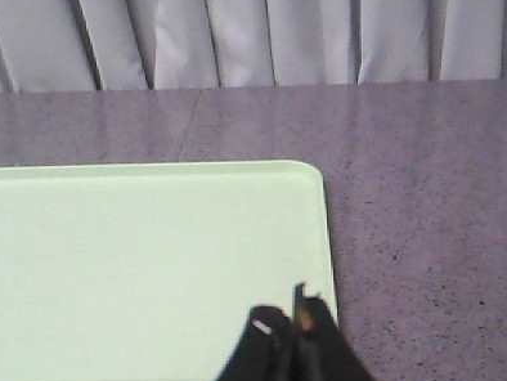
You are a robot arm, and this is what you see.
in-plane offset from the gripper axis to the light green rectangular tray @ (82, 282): 0.140 m left / 0.151 m down.
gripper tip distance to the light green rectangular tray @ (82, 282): 0.353 m.
